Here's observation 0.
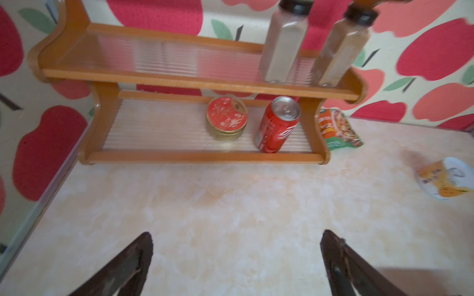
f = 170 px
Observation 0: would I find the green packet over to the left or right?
right

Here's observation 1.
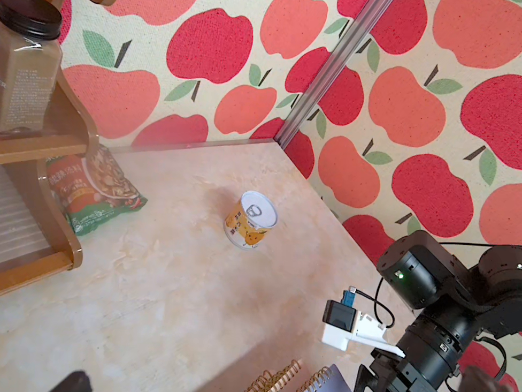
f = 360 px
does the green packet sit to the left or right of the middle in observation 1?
left

